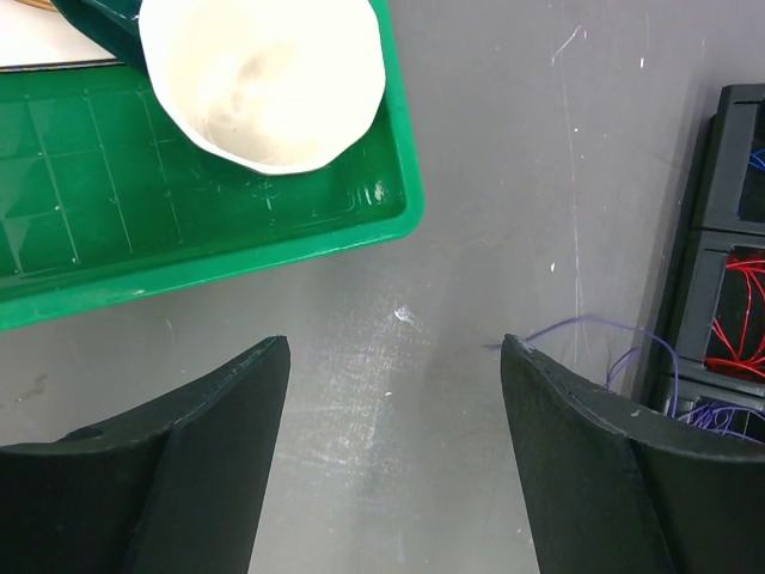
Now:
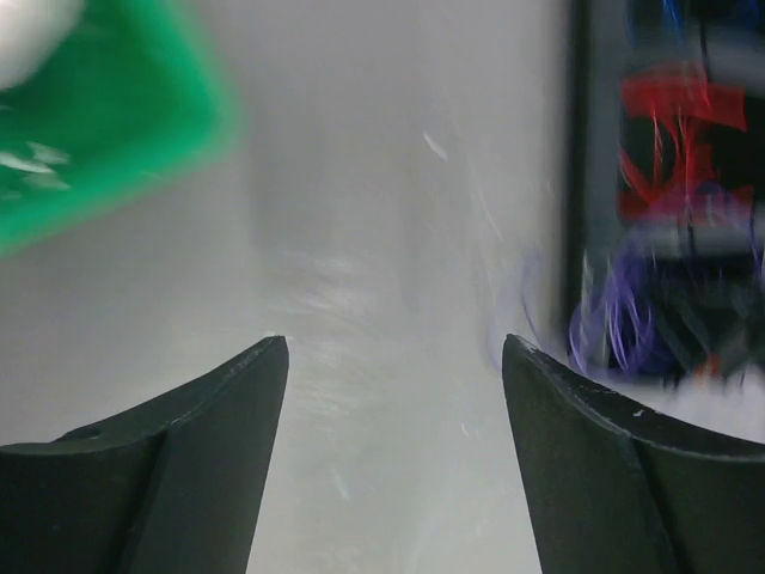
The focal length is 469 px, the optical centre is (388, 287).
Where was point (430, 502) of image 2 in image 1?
out of view
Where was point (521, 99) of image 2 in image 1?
[633, 251]
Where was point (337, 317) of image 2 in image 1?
[441, 393]
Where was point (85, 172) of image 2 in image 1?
[332, 237]
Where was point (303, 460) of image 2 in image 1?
[378, 513]
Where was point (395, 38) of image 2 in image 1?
[543, 183]
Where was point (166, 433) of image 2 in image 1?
on the gripper
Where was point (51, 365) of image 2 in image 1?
hidden
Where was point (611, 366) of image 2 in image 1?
hidden
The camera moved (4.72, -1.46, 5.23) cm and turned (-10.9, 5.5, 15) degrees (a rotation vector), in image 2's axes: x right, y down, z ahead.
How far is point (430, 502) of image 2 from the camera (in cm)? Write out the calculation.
In image 1: out of view, so can't triangulate
Estimated depth ≈ 34.8 cm
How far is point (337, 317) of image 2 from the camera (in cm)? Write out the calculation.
In image 1: (441, 393)
Lens distortion: small
Corrected for the turn = (441, 393) rotated by (10.9, -5.5, -15) degrees = (409, 292)
Shift in x = 409 − 337 = 72 px
Pixels from centre = 409 − 388 = 21 px
Depth = (focal length × move right − pixels from centre × move ahead) ÷ shift = (469 × 4.72 − 21 × 5.23) ÷ 72 = (2213.68 − 109.83) ÷ 72 = 2103.85 ÷ 72 = 29.2 cm
